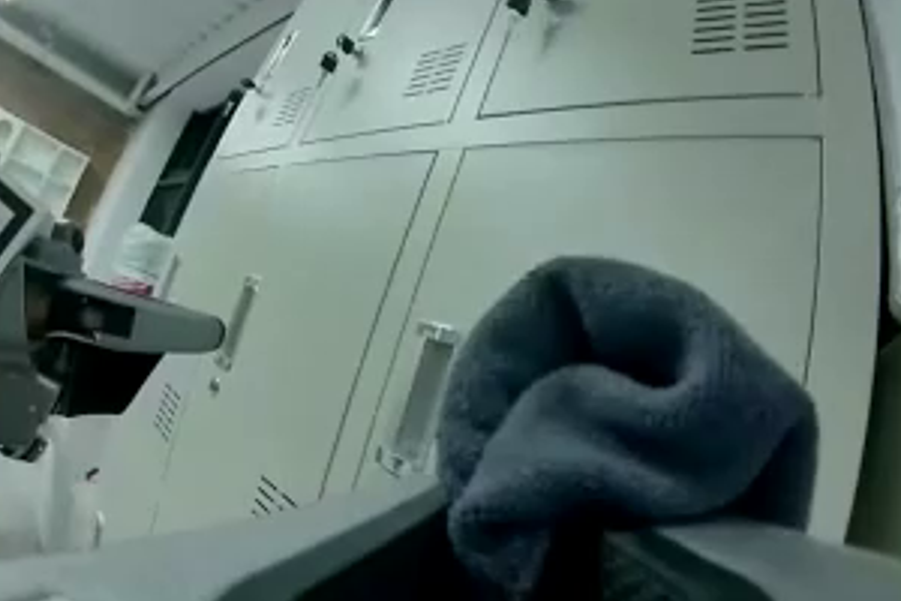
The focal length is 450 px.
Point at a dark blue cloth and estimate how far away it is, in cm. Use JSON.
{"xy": [611, 398], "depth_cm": 8.1}
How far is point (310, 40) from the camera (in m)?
0.694
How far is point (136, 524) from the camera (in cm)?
44.9
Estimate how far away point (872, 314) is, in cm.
18.5
